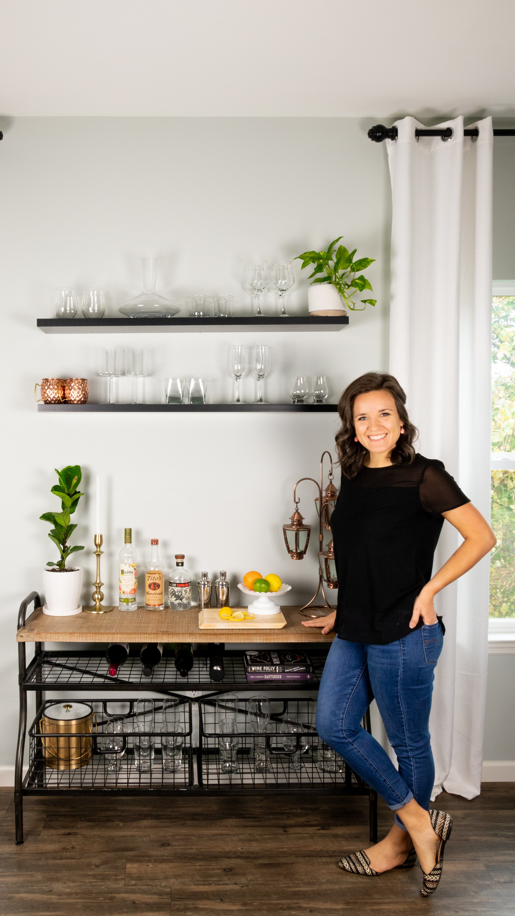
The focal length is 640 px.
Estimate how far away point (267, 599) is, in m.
2.555
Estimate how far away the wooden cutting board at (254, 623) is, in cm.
243.0
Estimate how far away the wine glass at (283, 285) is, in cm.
263.9
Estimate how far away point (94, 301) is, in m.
2.586
